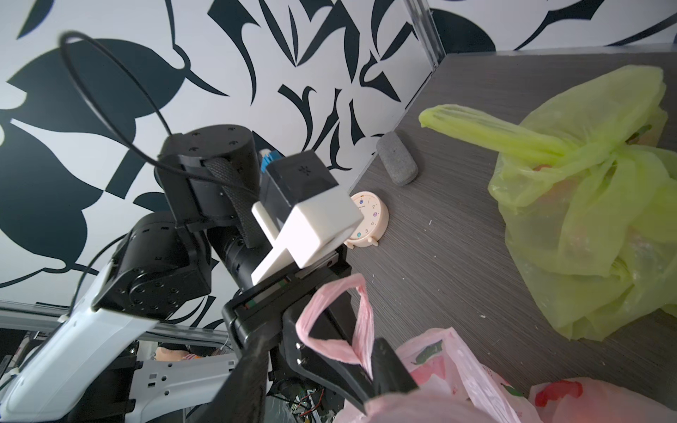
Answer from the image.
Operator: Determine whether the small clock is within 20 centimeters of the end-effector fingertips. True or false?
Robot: false
